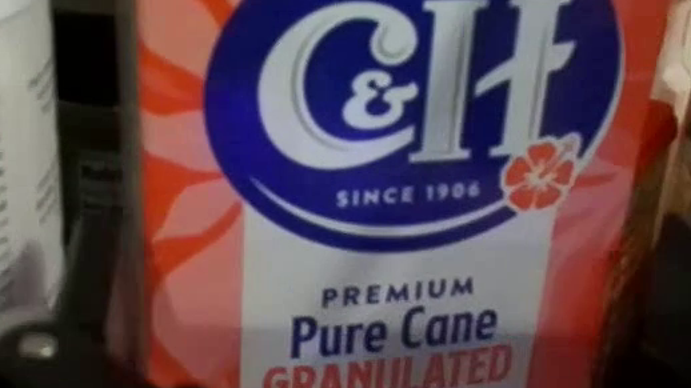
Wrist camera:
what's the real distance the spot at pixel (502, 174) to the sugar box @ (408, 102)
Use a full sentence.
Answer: The spot at pixel (502, 174) and the sugar box @ (408, 102) sit about 2.5 centimetres from each other.
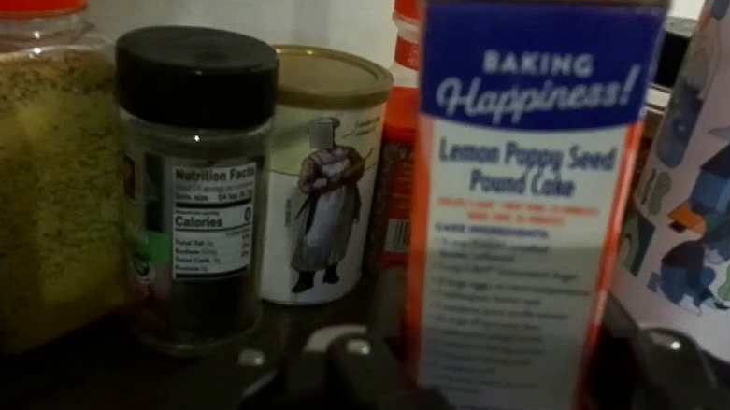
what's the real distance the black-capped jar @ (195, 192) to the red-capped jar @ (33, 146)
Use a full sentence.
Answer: The black-capped jar @ (195, 192) and the red-capped jar @ (33, 146) sit about 5.4 centimetres from each other.
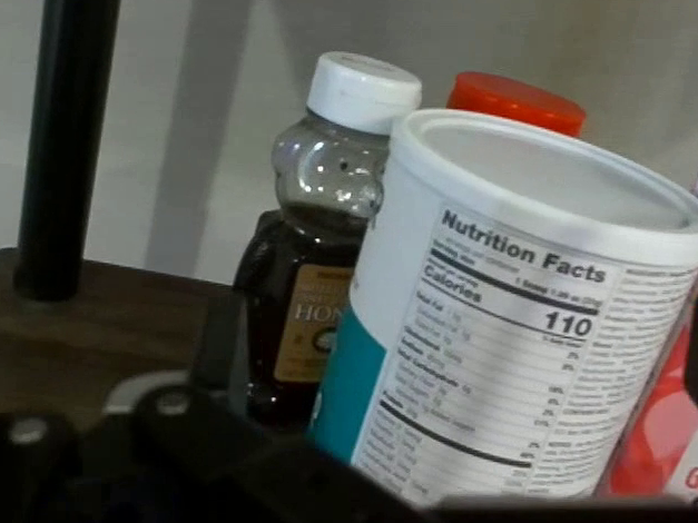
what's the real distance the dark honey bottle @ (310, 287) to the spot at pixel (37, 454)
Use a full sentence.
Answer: The dark honey bottle @ (310, 287) and the spot at pixel (37, 454) sit about 20.4 centimetres from each other.
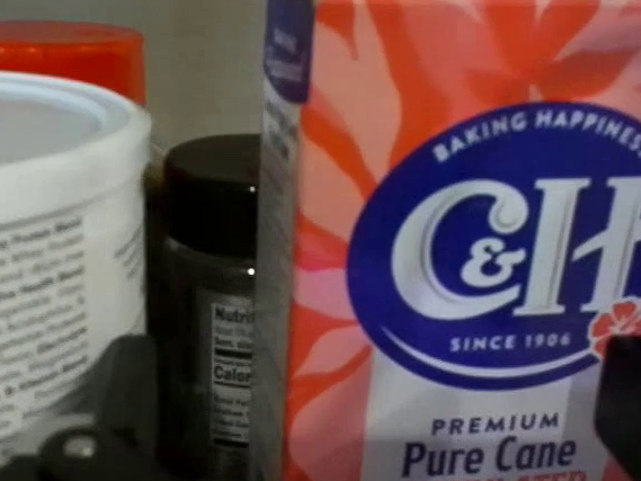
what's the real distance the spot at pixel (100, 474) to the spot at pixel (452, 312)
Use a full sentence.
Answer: The spot at pixel (100, 474) and the spot at pixel (452, 312) sit about 9.1 centimetres from each other.
